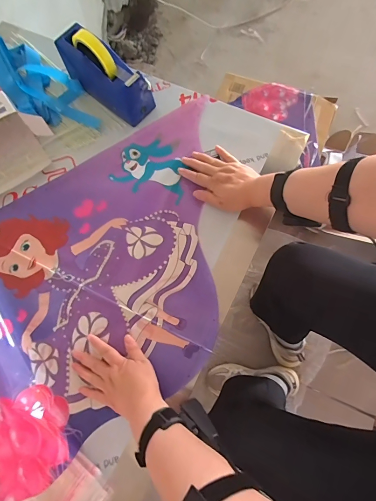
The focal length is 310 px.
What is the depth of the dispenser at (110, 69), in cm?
61.8
